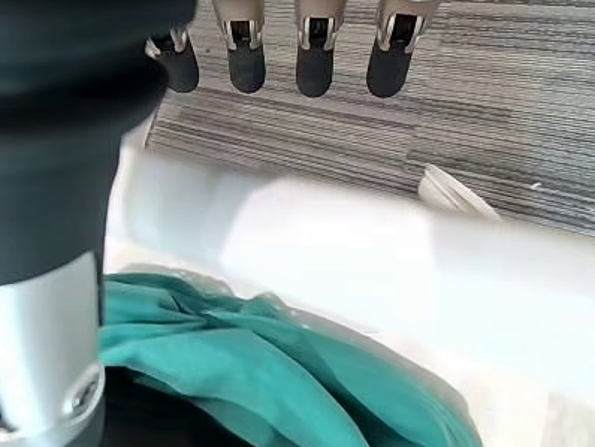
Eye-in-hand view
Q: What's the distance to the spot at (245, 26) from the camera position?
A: The camera is 148 mm from the spot at (245, 26).
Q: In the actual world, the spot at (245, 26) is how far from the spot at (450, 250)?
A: Best guess: 106 mm.
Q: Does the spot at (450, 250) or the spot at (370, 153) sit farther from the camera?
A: My answer is the spot at (370, 153).
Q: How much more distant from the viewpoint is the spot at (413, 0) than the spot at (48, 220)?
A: Something like 58 mm.
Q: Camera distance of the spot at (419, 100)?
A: About 588 mm from the camera.
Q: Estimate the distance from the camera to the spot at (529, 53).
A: That's 539 mm.
